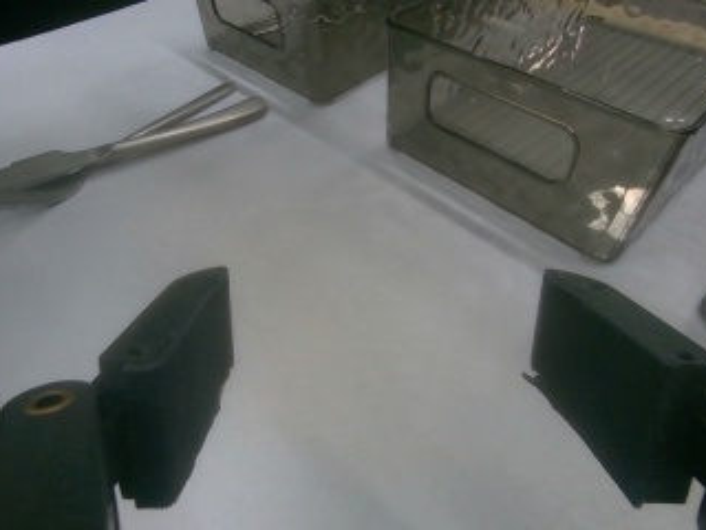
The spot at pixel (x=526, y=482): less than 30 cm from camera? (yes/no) Yes.
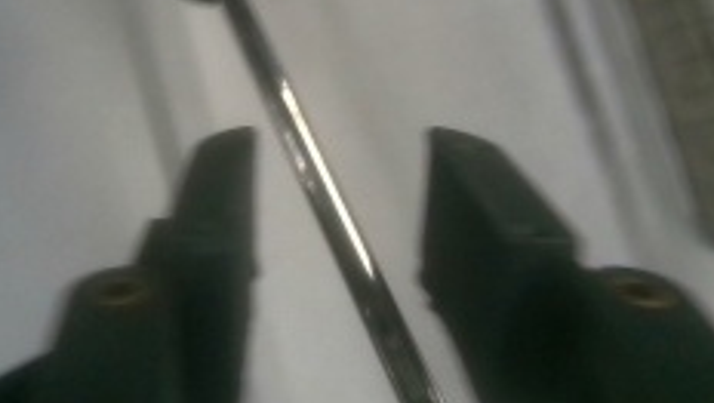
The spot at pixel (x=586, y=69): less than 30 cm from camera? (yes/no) Yes.
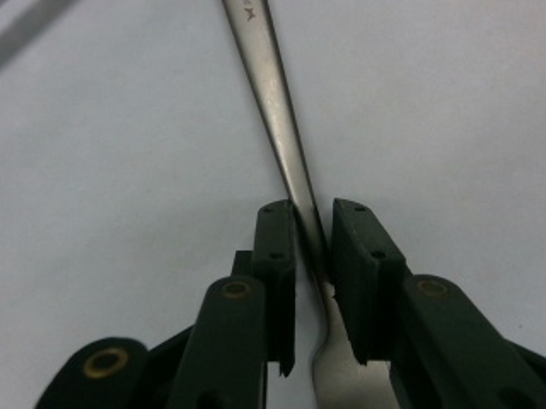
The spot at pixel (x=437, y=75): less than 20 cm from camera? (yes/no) Yes.
